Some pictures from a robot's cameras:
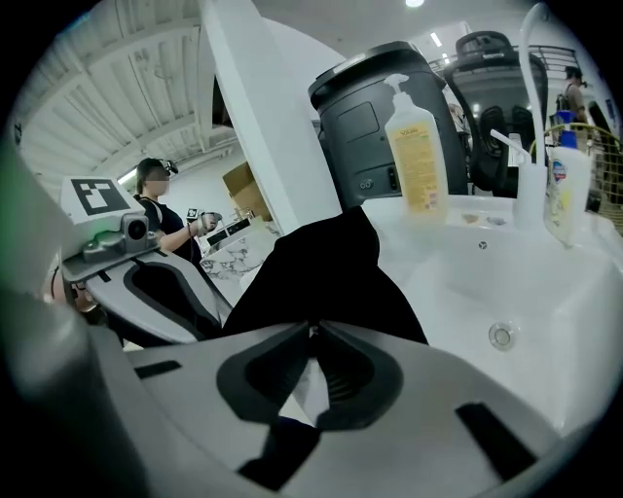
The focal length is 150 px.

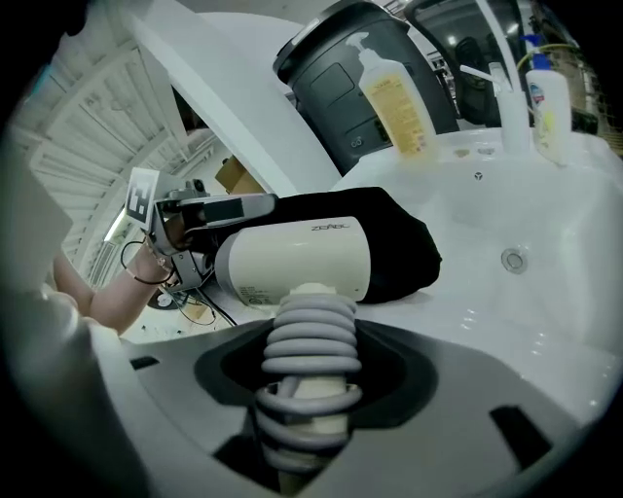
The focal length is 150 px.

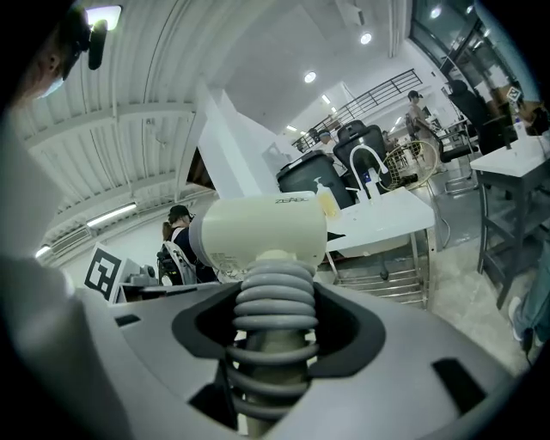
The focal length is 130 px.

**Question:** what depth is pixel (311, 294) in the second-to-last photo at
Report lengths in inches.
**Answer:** 3.3 inches

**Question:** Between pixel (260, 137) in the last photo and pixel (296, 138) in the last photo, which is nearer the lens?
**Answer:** pixel (260, 137) in the last photo

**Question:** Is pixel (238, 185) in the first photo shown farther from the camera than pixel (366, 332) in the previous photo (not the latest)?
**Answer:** yes

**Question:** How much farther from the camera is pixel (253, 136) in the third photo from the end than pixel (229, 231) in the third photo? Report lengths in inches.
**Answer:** 14.4 inches

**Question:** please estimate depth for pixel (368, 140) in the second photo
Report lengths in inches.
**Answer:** 19.7 inches

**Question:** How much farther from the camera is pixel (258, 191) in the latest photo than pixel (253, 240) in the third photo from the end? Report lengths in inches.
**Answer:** 11.3 inches

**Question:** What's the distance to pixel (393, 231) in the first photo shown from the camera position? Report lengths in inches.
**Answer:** 12.9 inches

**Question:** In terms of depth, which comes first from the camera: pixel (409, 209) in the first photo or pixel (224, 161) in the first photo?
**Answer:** pixel (409, 209) in the first photo

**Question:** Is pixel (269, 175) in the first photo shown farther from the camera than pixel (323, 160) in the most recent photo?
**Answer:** no

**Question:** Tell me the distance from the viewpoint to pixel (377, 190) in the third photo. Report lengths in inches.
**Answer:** 24.7 inches

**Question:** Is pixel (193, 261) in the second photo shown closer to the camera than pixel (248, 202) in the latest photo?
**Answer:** no

